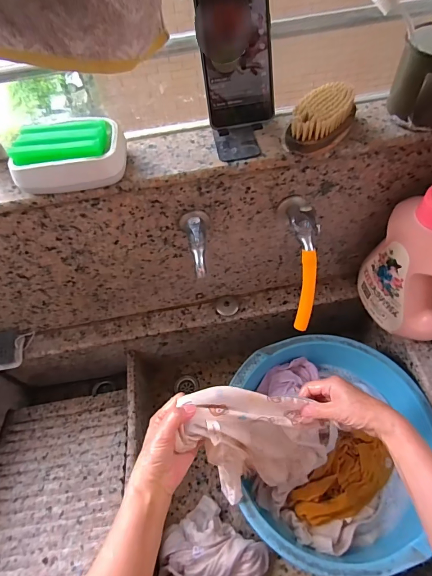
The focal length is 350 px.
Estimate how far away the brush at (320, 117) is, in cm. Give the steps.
Edges: (320, 86), (320, 150)
Physical span across the view ≈ 8.1 cm
Span in the image = 150 - 86 = 64 px
Distance = focal length * physical span / span in the image = 350 * 8.1 / 64 = 44.3 cm
